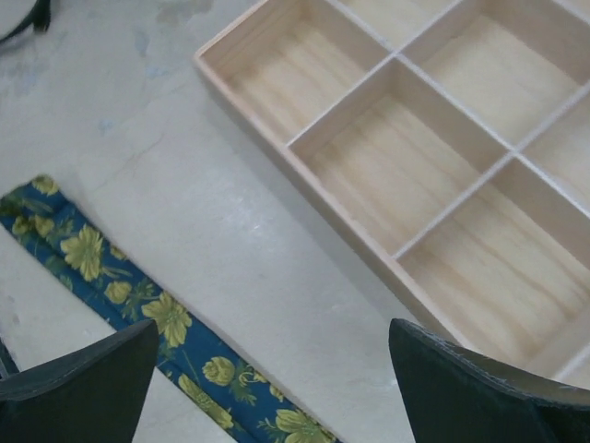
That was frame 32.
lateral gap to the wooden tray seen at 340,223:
Right: 4.9 centimetres.
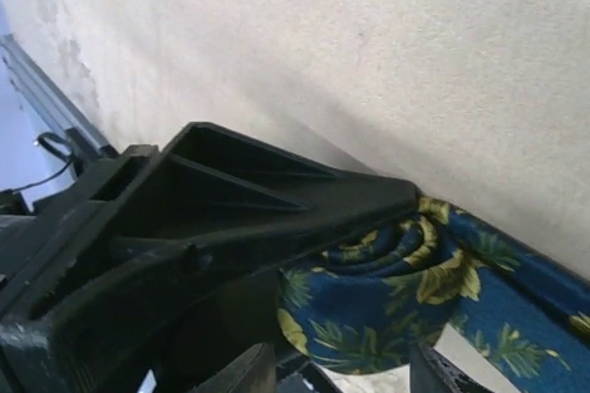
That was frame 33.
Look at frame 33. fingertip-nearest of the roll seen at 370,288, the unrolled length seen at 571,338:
The roll.
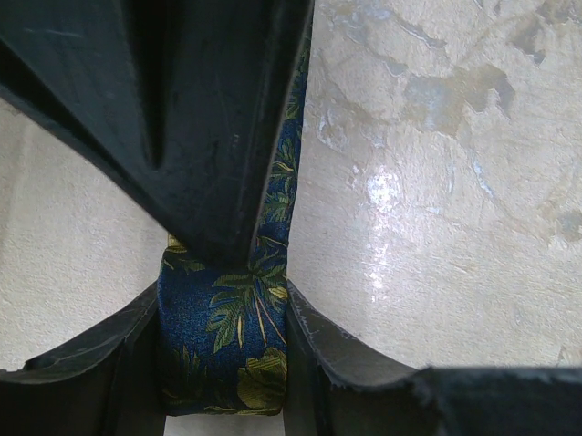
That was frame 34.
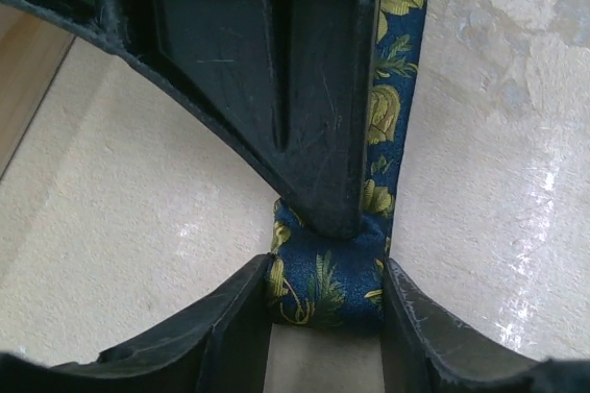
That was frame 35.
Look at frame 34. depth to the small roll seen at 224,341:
10.7 centimetres.
